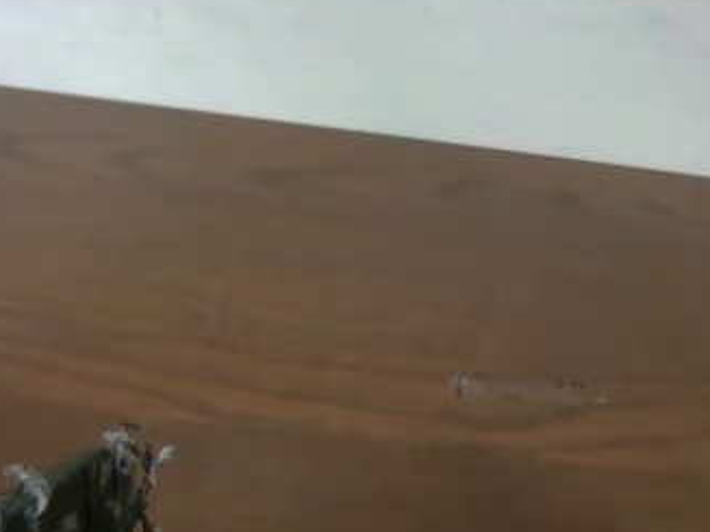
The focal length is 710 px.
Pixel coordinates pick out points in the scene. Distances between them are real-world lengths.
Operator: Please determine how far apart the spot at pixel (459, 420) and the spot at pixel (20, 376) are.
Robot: 0.205 m.
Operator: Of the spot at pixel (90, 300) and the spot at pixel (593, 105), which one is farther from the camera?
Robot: The spot at pixel (593, 105).
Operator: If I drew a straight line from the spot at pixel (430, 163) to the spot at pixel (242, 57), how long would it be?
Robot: 0.180 m.
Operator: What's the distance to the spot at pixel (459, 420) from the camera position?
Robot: 0.337 m.
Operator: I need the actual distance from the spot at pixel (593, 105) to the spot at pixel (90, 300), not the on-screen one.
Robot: 0.411 m.
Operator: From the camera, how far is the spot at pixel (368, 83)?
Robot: 0.596 m.
